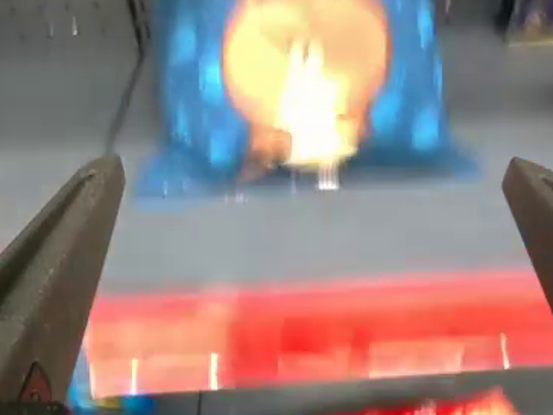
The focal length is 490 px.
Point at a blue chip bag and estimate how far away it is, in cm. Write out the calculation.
Pixel: (300, 64)
Edges: (158, 54), (438, 54)
Size in pixels = 438 − 158 = 280 px
Actual size ≈ 15.4 cm
Distance = focal length × actual size / size in pixels = 490 × 15.4 / 280 = 26.9 cm
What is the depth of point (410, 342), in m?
0.25
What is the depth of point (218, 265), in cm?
25.8
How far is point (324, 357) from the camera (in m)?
0.25
